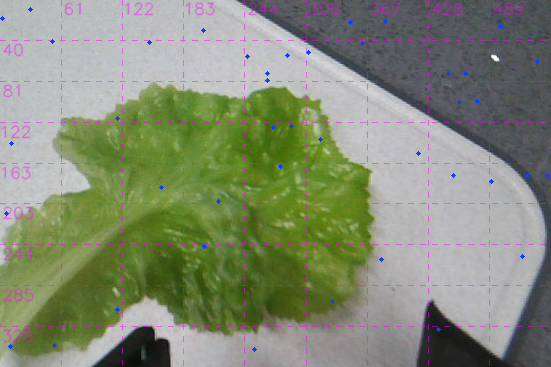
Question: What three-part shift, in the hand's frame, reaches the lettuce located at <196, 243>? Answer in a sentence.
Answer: In gripper coordinates, the offset from the fingertips to the lettuce located at <196, 243> is 4 cm to the left, 0 cm up and 7 cm forward.

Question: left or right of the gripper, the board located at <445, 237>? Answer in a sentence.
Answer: Horizontally, the board located at <445, 237> is offset from the gripper to the right.

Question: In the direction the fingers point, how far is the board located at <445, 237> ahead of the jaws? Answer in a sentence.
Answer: Along the gripper's pointing direction, the board located at <445, 237> lies ahead of the fingertips by 10 cm.

